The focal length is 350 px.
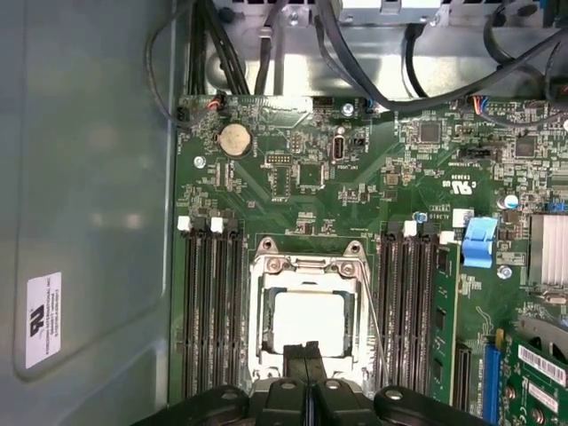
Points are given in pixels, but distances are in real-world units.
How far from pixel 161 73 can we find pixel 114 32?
0.047 metres

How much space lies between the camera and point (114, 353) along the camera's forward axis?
6.65 inches

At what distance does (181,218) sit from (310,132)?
3.80 inches

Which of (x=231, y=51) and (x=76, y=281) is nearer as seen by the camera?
(x=76, y=281)

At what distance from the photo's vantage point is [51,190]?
125mm

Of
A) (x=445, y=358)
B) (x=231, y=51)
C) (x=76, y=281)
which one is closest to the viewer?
(x=76, y=281)

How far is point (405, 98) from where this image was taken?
234mm

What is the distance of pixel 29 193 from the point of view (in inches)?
4.53

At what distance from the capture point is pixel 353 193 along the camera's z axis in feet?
0.732

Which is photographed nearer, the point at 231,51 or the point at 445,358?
the point at 445,358

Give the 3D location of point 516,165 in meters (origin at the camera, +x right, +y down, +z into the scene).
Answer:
(0.145, -0.032, 0.216)

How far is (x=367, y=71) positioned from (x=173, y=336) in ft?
0.717

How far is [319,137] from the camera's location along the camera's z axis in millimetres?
225

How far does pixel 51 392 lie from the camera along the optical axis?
0.418 feet

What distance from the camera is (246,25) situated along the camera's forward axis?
9.61 inches

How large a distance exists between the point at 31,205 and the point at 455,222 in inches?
8.56

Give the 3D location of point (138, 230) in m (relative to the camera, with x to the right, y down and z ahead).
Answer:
(-0.078, 0.007, 0.190)

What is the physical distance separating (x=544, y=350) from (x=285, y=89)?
211 mm

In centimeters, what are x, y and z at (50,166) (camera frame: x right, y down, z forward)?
(-8.3, -1.8, 12.4)

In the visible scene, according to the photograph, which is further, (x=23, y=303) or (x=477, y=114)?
(x=477, y=114)

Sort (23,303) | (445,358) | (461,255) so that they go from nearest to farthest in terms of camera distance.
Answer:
(23,303) < (445,358) < (461,255)

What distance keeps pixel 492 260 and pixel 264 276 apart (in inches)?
5.58

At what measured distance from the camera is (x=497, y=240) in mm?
217
